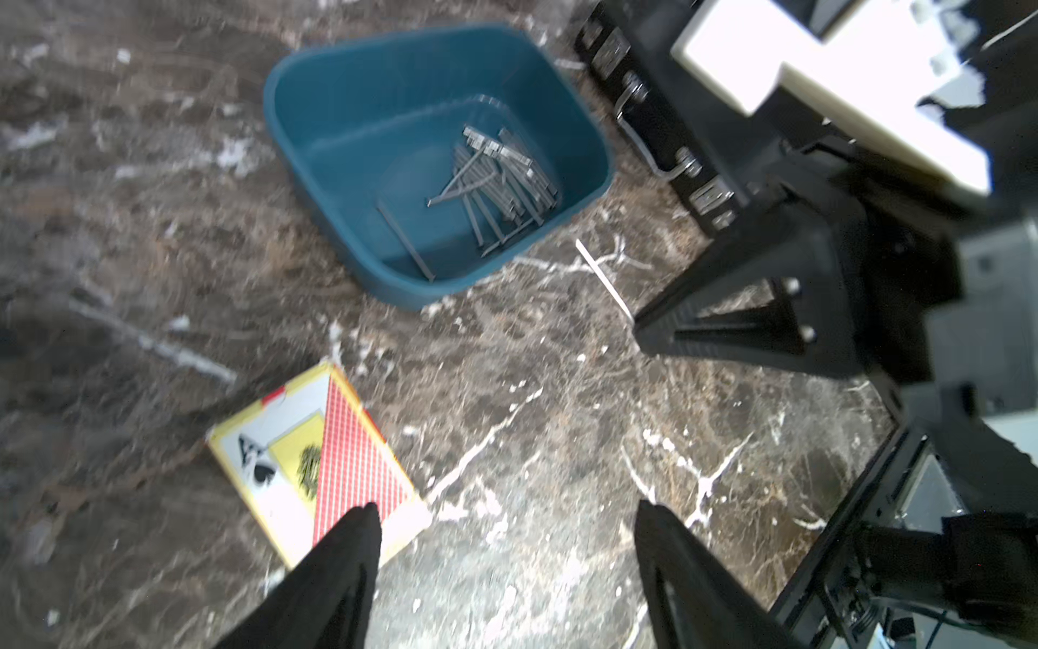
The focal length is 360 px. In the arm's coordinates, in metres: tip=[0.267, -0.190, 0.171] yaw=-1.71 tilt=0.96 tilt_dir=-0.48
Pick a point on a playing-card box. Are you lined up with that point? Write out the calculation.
Playing-card box: at (314, 455)
Where the gripper would land if it went straight down: (404, 502)
Error right in the image: about -0.051 m
Error up in the image: about 0.022 m
Image right, in the arm's axes = (cos(yaw), sin(yaw)) = (cos(-1.71), sin(-1.71)) = (-0.139, -0.990)
Image up, in the arm's axes = (-sin(yaw), cos(yaw)) = (0.990, -0.139)
Move = error right * image right + error up * image up = -0.051 * (-0.139, -0.990) + 0.022 * (0.990, -0.139) = (0.029, 0.047) m
New position = tip + move = (0.267, -0.190) + (0.029, 0.047) = (0.296, -0.143) m
Distance to move = sqrt(0.029^2 + 0.047^2) = 0.055 m
Lined up (within 0.02 m)? 0.055 >= 0.02, so no
